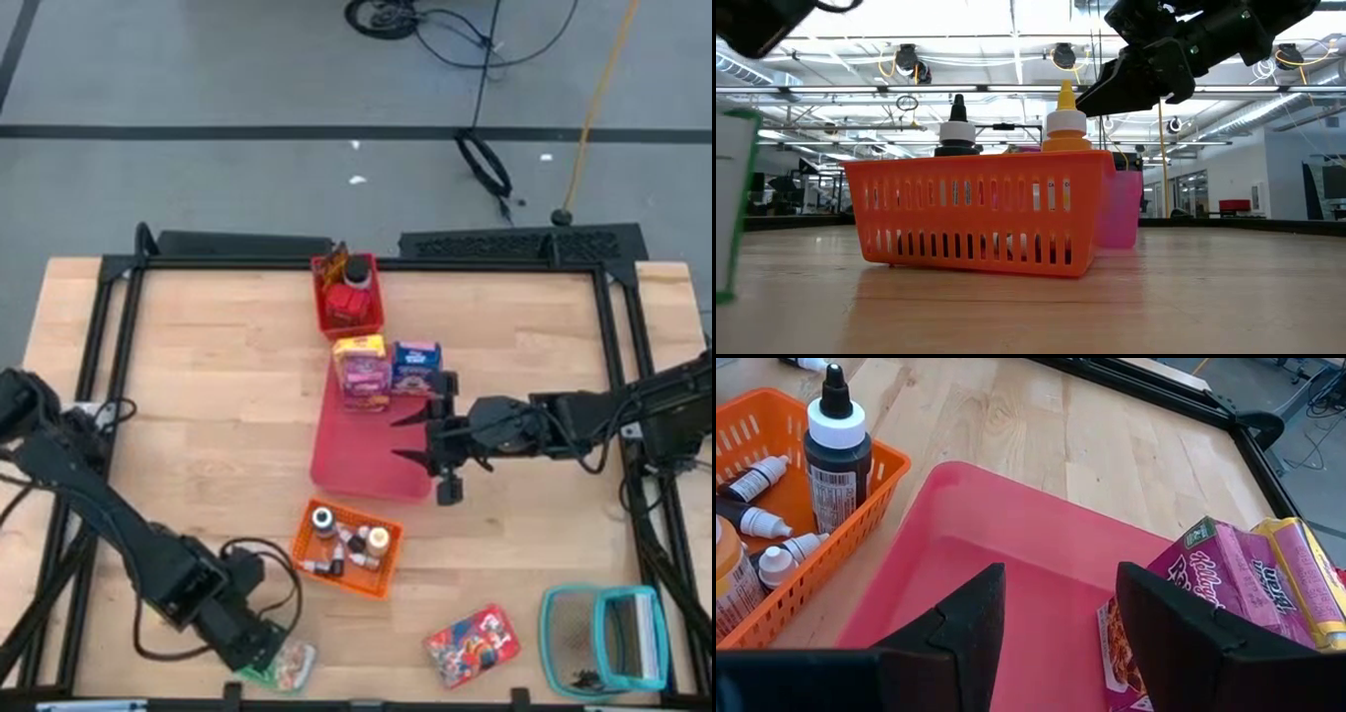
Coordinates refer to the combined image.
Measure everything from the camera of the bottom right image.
lateral move to align with the pink-purple carton at (1233,589) (m; positive means right):
+0.086
Image vertical correction to aim the jaws at the pink-purple carton at (1233,589):
down
the flat pink plastic tray at (1001,553) horizontal side vs hand:
left
